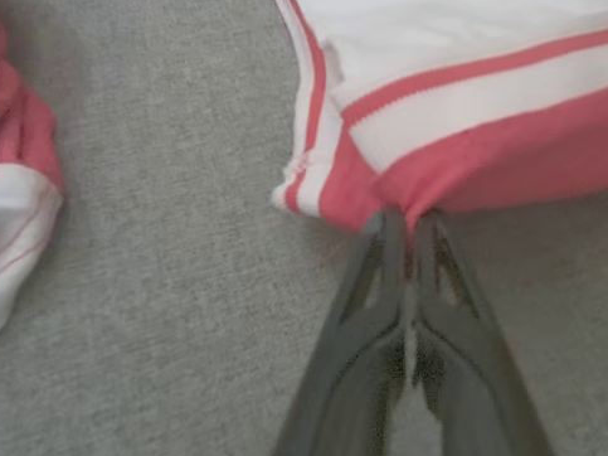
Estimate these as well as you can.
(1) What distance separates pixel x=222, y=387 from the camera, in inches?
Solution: 5.2 in
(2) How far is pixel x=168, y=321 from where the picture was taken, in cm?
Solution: 14.1 cm
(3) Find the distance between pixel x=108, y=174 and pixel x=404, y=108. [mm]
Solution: 84 mm
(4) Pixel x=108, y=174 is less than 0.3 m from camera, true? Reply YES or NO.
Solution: YES
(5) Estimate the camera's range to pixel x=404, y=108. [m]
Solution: 0.112 m
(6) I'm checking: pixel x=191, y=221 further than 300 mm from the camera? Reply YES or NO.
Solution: NO
